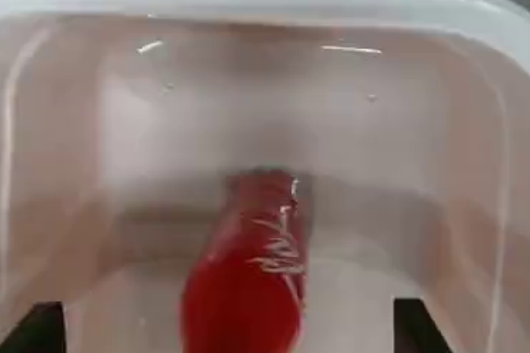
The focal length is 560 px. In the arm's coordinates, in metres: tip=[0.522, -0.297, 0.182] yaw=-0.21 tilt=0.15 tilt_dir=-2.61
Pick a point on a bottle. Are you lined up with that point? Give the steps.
Bottle: pixel (242, 306)
Where the gripper would land: (282, 139)
Offset right in the picture ≈ -0.004 m
Offset up in the picture ≈ -0.028 m
Picture right, in the arm's axes = (cos(yaw), sin(yaw)) = (cos(-0.21), sin(-0.21)) = (0.978, -0.208)
Picture up, in the arm's axes = (-sin(yaw), cos(yaw)) = (0.208, 0.978)
Move = offset right × picture right + offset up × picture up = -0.004 × (0.978, -0.208) + (-0.028) × (0.208, 0.978) = (-0.010, -0.027) m
New position = tip + move = (0.522, -0.297) + (-0.010, -0.027) = (0.512, -0.324) m
Distance to move = √((-0.010)² + (-0.027)²) = 0.029 m
Lined up (within 0.02 m)? 0.029 ≥ 0.02, so no
